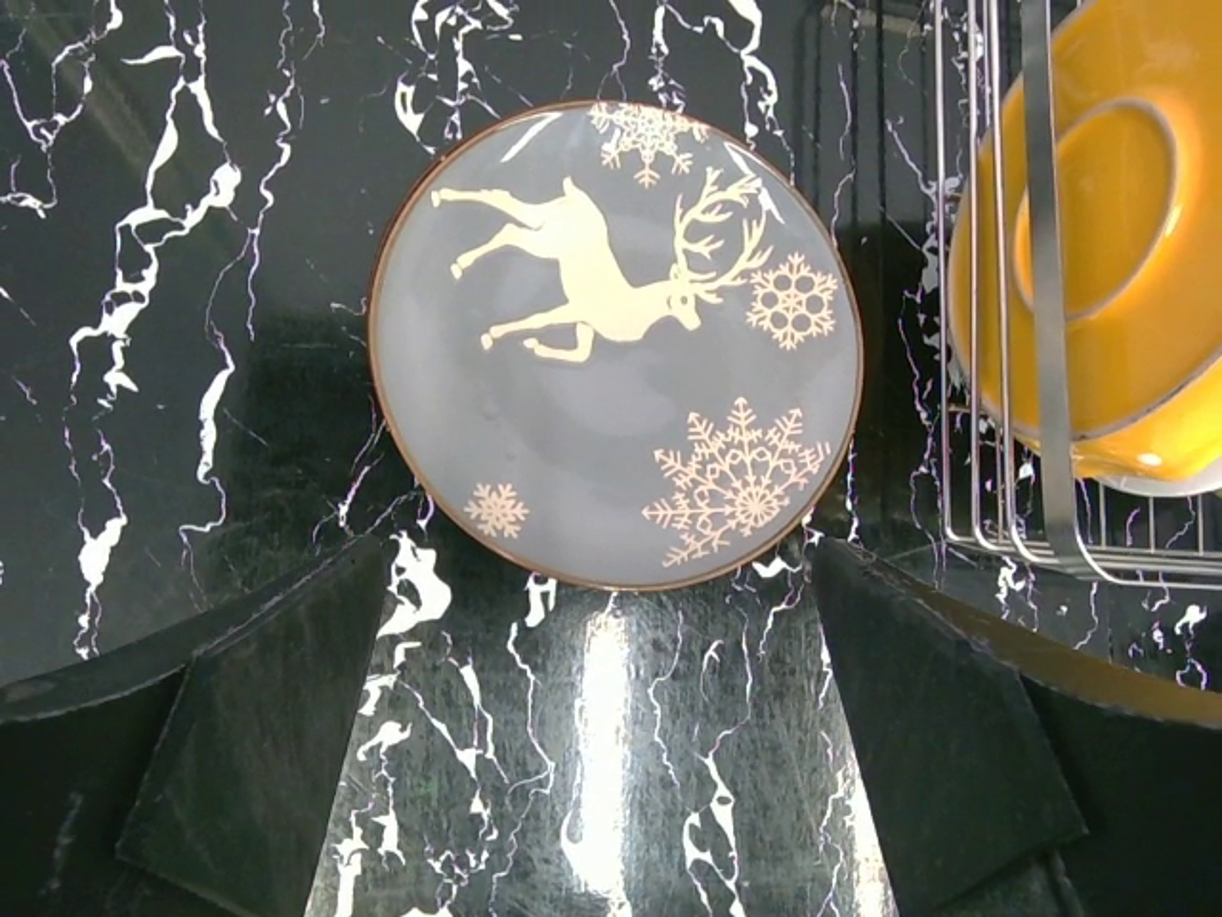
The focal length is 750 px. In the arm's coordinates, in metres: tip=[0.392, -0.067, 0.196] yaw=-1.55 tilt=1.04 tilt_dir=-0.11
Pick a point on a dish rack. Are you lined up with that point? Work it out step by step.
Dish rack: at (1051, 535)
Where the gripper would land if it went straight down: (527, 574)
Gap right in the image ~ 0.179 m
Gap up in the image ~ 0.014 m
Image right, in the arm's axes = (cos(yaw), sin(yaw)) = (cos(-1.55), sin(-1.55)) = (0.021, -1.000)
Image up, in the arm's axes = (-sin(yaw), cos(yaw)) = (1.000, 0.021)
Move = gap right * image right + gap up * image up = 0.179 * (0.021, -1.000) + 0.014 * (1.000, 0.021) = (0.018, -0.179) m
New position = tip + move = (0.392, -0.067) + (0.018, -0.179) = (0.410, -0.246) m
Length of the move = sqrt(0.018**2 + (-0.179)**2) = 0.180 m
Lined up (within 0.02 m)? 0.180 >= 0.02, so no
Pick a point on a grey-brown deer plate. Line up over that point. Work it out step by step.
Grey-brown deer plate: at (617, 329)
Where the gripper would land if it went straight down: (527, 574)
Gap right in the image ~ 0.038 m
Gap up in the image ~ 0.107 m
Image right, in the arm's axes = (cos(yaw), sin(yaw)) = (cos(-1.55), sin(-1.55)) = (0.021, -1.000)
Image up, in the arm's axes = (-sin(yaw), cos(yaw)) = (1.000, 0.021)
Move = gap right * image right + gap up * image up = 0.038 * (0.021, -1.000) + 0.107 * (1.000, 0.021) = (0.108, -0.036) m
New position = tip + move = (0.392, -0.067) + (0.108, -0.036) = (0.500, -0.103) m
Length of the move = sqrt(0.108**2 + (-0.036)**2) = 0.114 m
Lined up already (within 0.02 m)? 0.114 >= 0.02, so no
